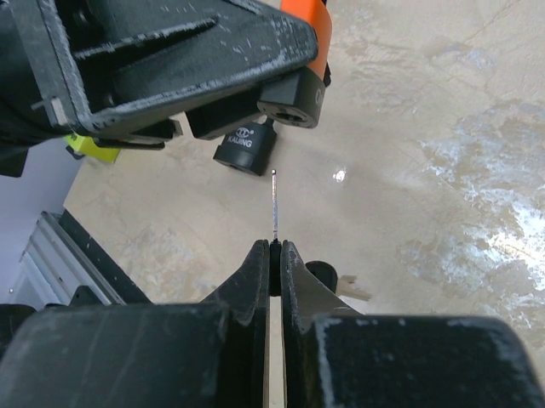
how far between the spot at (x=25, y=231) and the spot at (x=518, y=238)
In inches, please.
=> 26.6 inches
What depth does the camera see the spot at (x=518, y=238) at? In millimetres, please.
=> 219 millimetres
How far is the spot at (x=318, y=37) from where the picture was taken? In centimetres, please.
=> 12.2 centimetres
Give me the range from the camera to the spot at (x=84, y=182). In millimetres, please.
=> 522 millimetres
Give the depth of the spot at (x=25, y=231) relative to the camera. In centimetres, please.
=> 55.6 centimetres
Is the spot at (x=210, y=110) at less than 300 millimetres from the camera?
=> yes
